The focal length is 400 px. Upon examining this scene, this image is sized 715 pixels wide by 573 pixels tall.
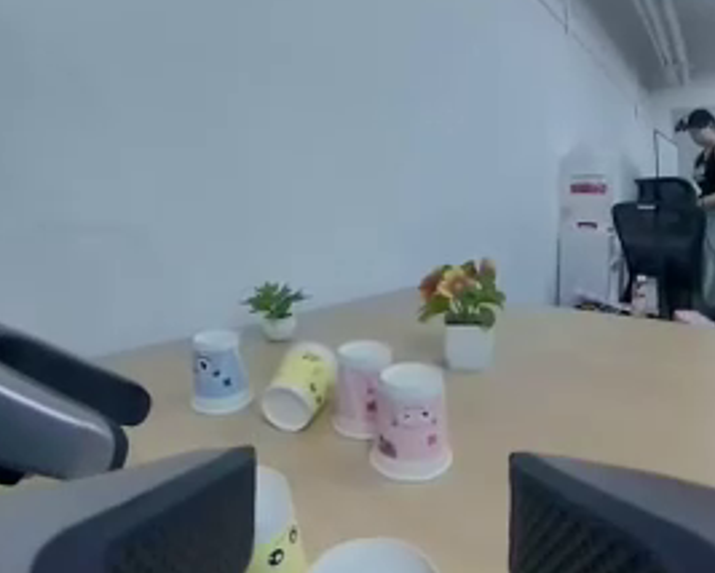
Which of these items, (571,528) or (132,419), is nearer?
(571,528)

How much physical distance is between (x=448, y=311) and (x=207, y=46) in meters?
0.72

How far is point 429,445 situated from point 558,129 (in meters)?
2.29

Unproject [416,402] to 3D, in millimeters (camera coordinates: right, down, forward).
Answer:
(48, 97, 325)

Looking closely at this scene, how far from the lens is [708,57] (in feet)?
11.49

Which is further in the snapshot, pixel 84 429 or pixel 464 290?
pixel 464 290

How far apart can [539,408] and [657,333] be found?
15.78 inches

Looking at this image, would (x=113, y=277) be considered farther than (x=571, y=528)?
Yes

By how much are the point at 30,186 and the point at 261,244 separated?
18.39 inches

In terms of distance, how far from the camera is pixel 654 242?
66.86 inches

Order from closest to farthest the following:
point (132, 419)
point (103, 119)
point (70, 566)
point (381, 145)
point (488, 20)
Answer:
point (70, 566) < point (132, 419) < point (103, 119) < point (381, 145) < point (488, 20)

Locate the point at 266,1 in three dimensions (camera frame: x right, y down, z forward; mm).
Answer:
(-222, -666, 805)

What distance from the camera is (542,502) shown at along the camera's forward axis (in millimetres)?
78

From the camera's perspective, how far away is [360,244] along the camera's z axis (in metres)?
1.08

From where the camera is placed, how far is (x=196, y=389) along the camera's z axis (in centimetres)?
46.1

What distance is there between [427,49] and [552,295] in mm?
1533

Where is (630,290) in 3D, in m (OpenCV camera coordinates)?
(1.451, 0.042, 1.886)

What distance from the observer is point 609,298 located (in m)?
2.02

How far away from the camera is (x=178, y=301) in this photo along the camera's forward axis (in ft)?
2.50

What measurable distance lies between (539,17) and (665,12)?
2250 mm

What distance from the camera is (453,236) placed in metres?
1.39

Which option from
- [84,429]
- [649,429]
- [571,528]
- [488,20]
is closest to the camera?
[571,528]

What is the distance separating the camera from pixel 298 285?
0.96 meters
